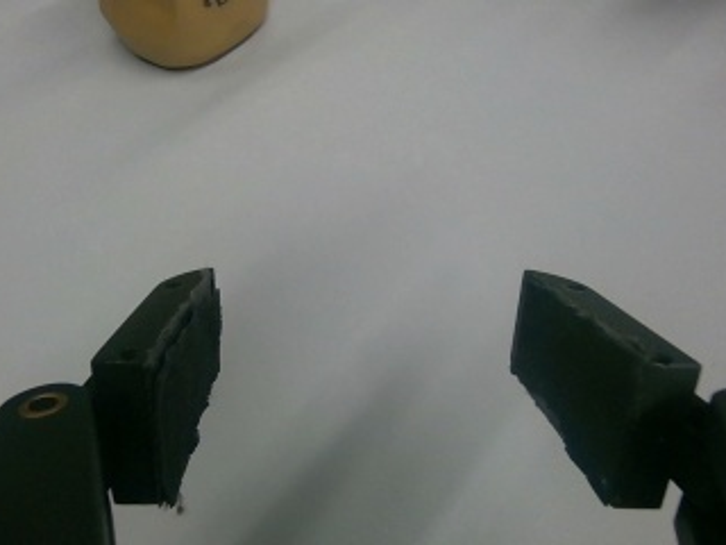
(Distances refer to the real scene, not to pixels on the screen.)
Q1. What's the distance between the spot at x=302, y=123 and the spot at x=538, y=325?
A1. I'd say 16.8 cm.

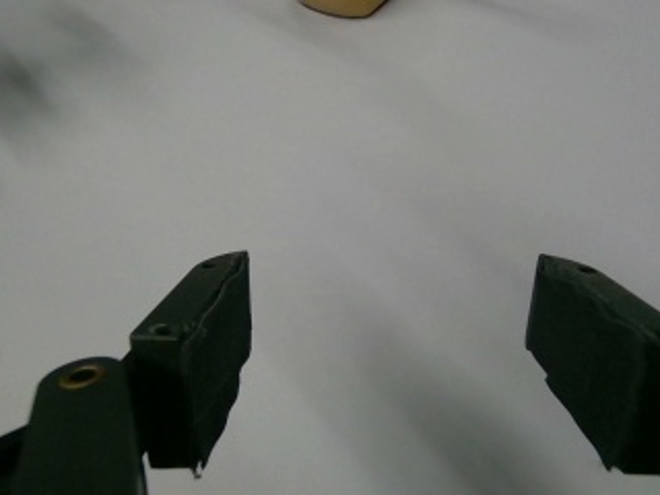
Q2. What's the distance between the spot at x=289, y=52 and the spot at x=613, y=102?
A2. I'd say 17.9 cm.

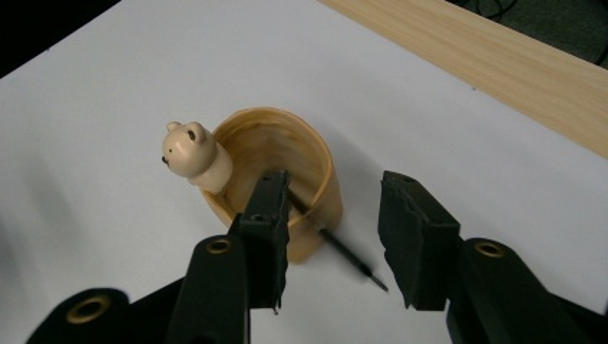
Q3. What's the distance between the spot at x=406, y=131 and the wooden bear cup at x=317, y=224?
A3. I'd say 11.4 cm.

